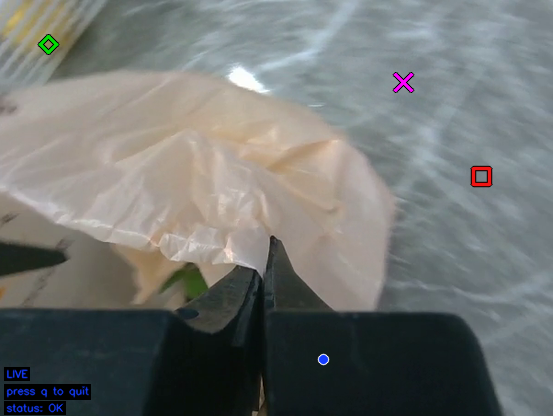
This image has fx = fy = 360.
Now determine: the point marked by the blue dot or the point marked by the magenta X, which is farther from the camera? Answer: the point marked by the magenta X
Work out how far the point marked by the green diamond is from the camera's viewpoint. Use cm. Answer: 30.3 cm
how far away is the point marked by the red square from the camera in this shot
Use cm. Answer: 25.4 cm
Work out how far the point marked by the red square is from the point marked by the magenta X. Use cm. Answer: 8.8 cm
